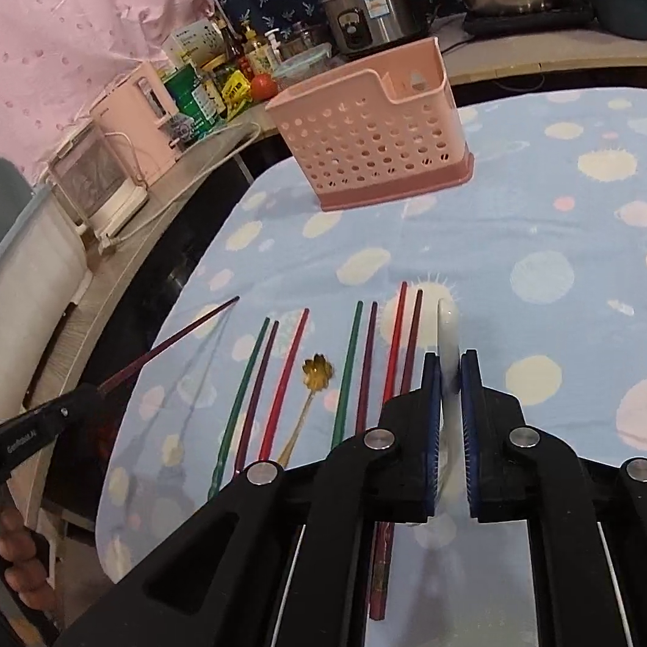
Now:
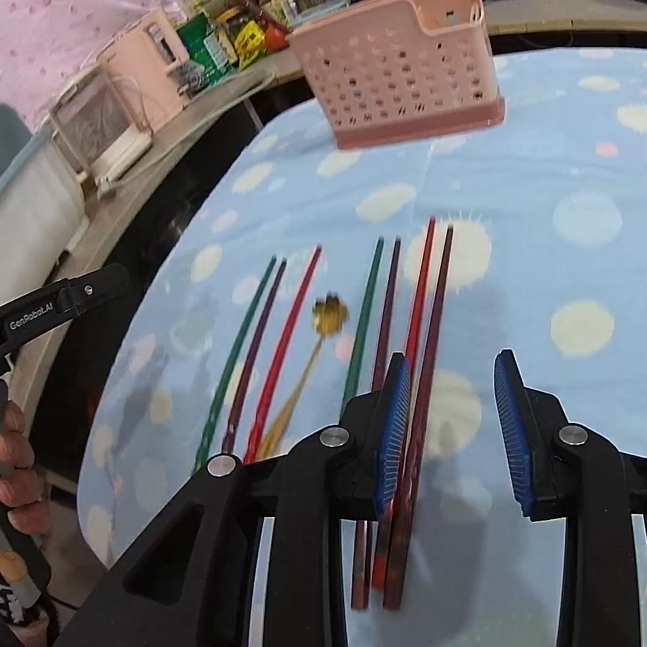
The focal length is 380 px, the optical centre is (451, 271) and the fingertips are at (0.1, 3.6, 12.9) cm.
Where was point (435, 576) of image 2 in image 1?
[415, 592]
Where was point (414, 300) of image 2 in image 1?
[389, 356]
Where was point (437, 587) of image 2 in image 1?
[419, 602]
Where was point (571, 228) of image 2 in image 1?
[526, 287]
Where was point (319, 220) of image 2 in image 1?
[306, 282]
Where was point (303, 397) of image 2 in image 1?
[299, 443]
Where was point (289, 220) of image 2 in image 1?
[279, 281]
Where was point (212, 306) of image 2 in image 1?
[214, 361]
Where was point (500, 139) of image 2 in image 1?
[467, 198]
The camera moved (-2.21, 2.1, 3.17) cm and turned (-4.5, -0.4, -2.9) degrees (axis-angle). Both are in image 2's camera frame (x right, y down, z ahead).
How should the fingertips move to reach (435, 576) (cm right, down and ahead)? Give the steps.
Match in image 1: (415, 592)
Lens distortion: too large to triangulate
Depth ≈ 13.2 cm
Right of the camera ≈ -0.7 cm
Down from the camera ≈ 14.0 cm
From the fingertips = (right, down, depth) − fingertips = (-0.7, 14.0, 13.2) − (0.1, 3.6, 12.9) = (-0.8, 10.4, 0.3) cm
Would closing now pinch that exact spot? no
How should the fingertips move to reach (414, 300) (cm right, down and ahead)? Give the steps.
Match in image 1: (389, 356)
Lens distortion: too large to triangulate
Depth ≈ 23.6 cm
Right of the camera = (x − centre x) × depth / focal length = (414 − 451) × 23.6 / 380 = -2.3 cm
Down from the camera = (y − centre y) × depth / focal length = (300 − 271) × 23.6 / 380 = 1.8 cm
From the fingertips = (right, down, depth) − fingertips = (-2.3, 1.8, 23.6) − (0.1, 3.6, 12.9) = (-2.4, -1.8, 10.7) cm
Would closing now pinch that exact spot? no
